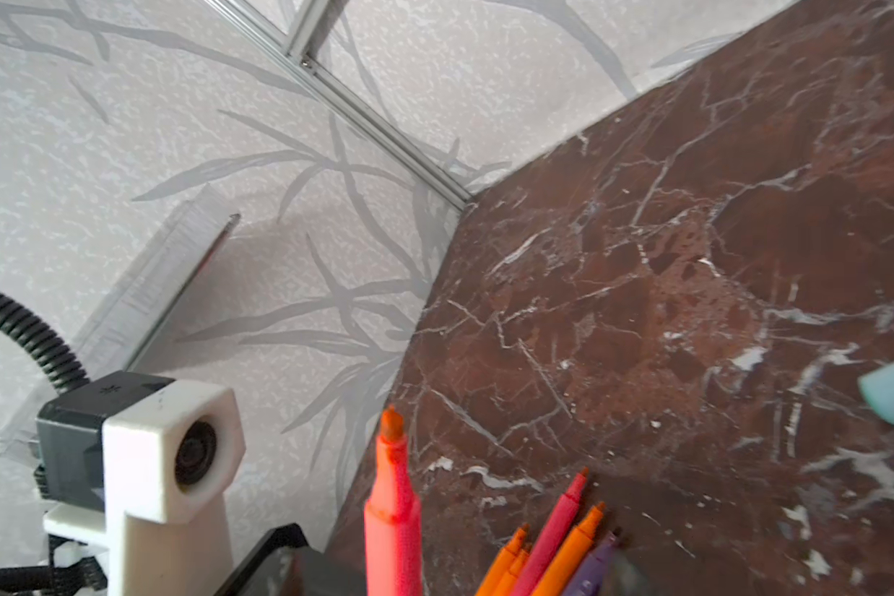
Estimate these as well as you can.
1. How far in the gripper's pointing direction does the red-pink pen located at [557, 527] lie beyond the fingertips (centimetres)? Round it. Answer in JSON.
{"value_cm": 20}
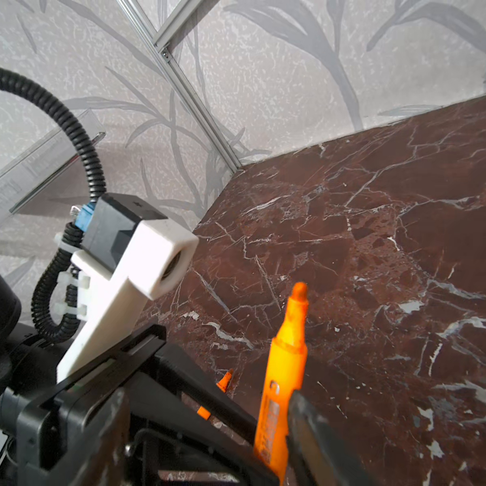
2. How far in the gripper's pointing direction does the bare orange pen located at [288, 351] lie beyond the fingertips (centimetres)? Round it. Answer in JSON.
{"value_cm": 2}
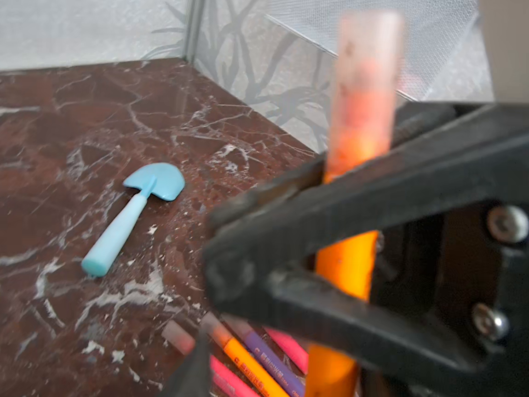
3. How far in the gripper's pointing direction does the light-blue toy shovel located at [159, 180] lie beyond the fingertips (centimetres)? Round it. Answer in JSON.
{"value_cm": 33}
